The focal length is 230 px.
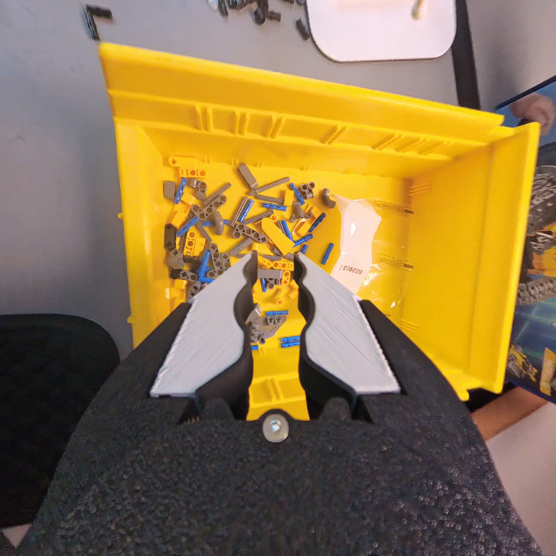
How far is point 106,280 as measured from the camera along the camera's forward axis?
20.5 centimetres

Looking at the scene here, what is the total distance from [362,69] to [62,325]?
0.364m

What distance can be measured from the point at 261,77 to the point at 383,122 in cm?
8.9

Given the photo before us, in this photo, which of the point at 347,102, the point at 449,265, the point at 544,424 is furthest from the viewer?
the point at 544,424

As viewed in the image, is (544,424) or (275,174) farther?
(544,424)

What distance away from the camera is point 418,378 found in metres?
0.067

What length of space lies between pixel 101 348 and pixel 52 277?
0.072 metres

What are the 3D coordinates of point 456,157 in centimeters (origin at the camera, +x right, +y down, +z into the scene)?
(16.4, -11.1, 21.5)

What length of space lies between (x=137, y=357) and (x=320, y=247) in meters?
0.203

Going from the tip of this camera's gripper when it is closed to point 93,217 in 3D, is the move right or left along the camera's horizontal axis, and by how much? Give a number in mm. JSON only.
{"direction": "left", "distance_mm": 156}

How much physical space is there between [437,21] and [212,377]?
39.4 cm

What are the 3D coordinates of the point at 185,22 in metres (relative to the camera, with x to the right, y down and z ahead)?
(-0.077, -0.213, 0.194)

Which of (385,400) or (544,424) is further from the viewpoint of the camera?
(544,424)

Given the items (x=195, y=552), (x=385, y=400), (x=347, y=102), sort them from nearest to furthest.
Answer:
1. (x=195, y=552)
2. (x=385, y=400)
3. (x=347, y=102)

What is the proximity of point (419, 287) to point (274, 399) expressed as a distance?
198mm

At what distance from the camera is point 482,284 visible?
0.668ft

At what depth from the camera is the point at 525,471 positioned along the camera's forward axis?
0.993 ft

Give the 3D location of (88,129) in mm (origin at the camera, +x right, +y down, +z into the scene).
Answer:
(-153, -120, 188)

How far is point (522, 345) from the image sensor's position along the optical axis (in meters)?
0.254

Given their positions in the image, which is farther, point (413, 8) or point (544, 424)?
point (544, 424)

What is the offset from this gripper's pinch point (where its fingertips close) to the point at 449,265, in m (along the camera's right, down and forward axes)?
(0.169, 0.002, 0.077)

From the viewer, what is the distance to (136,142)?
0.154 m

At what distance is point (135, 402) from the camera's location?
0.197ft

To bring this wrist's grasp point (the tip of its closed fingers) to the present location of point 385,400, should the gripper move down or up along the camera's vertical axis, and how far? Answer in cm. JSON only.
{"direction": "down", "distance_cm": 4.7}

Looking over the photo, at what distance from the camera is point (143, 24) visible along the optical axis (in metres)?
0.187

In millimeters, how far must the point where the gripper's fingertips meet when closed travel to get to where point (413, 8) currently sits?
299

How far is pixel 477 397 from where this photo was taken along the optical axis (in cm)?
31.0
